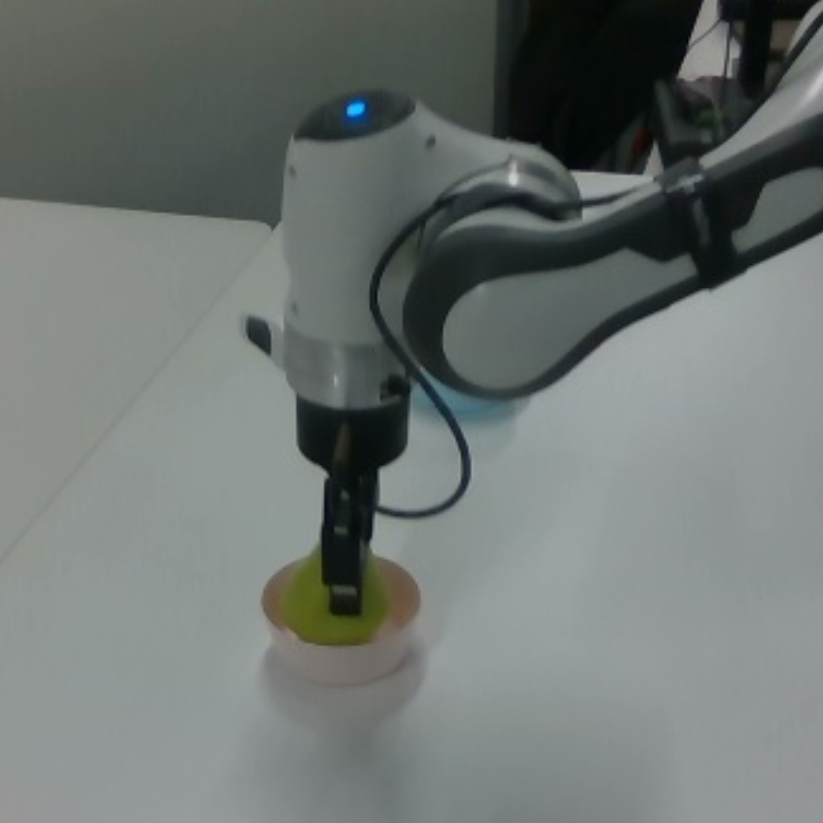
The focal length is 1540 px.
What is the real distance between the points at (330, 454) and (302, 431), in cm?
2.5
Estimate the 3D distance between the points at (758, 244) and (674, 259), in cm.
4.3
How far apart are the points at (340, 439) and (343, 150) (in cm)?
19.3
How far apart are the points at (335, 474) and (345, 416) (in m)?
0.04
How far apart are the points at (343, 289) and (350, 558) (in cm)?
18.4
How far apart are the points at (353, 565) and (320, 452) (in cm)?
7.8
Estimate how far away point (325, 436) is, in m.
0.98
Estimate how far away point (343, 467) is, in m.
0.99
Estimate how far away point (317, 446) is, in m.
0.99
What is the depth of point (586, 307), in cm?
80.8
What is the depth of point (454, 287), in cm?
81.1
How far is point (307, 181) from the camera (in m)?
0.88
